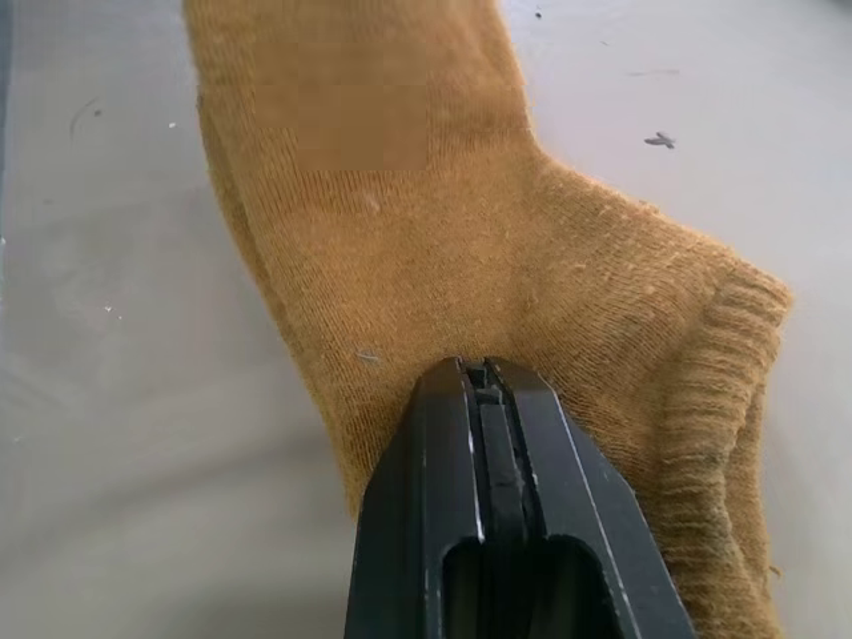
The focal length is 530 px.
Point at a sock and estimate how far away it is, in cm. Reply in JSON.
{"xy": [409, 232], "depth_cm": 10.9}
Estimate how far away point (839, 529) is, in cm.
10.2
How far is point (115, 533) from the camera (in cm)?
10.1
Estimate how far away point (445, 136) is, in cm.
11.7
